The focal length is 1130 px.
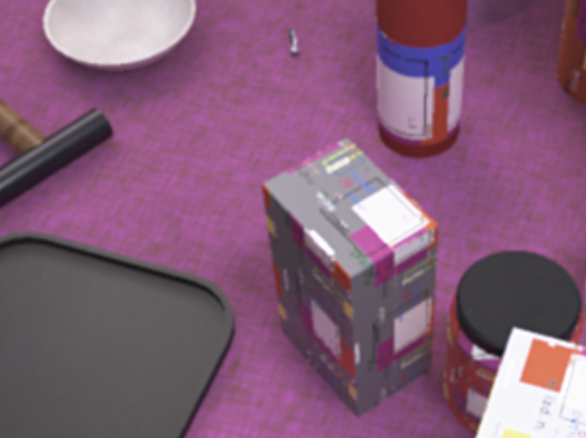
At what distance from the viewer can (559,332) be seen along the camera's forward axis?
0.653 metres

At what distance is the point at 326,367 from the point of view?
0.756 m

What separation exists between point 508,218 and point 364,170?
21.2 cm

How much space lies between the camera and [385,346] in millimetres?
711

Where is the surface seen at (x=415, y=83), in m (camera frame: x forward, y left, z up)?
(0.844, -0.091, 0.100)

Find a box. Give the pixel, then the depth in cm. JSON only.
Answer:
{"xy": [354, 273], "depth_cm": 63.6}

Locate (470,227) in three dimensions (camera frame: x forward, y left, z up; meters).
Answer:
(0.854, -0.135, -0.007)

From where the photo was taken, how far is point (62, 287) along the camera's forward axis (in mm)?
841

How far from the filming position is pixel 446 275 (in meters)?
0.826

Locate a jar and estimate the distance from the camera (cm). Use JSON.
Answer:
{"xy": [492, 316], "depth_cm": 66.4}

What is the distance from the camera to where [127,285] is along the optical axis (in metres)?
0.837

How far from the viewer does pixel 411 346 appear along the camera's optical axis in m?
0.732

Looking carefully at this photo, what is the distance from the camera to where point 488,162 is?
89.6cm
